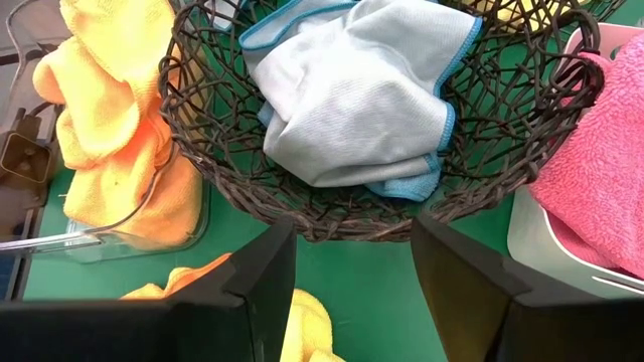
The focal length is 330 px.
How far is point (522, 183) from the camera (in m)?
0.183
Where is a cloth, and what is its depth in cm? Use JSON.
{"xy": [347, 79], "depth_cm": 24.5}
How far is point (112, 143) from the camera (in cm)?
24.3
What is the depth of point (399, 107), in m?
0.244
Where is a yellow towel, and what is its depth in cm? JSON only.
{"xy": [97, 75], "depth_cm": 26.1}
